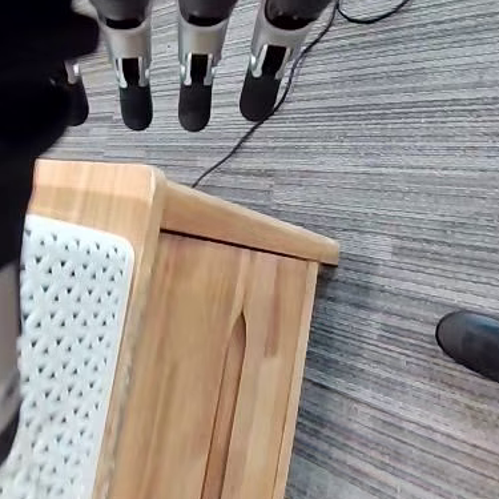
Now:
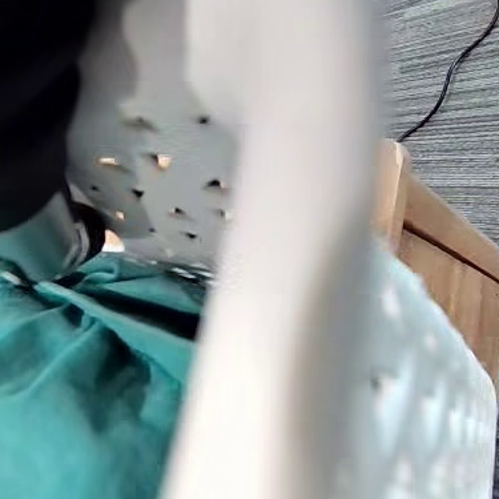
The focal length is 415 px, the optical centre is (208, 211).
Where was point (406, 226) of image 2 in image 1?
on the gripper
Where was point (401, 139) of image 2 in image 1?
on the gripper
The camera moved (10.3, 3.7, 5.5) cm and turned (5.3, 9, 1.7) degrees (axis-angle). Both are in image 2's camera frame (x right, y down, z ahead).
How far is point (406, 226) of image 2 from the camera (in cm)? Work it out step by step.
Match in image 1: it moves with the camera, so can't triangulate
Depth ≈ 8.3 cm
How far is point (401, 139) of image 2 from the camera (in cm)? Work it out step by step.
Match in image 1: it moves with the camera, so can't triangulate
Depth ≈ 6.3 cm
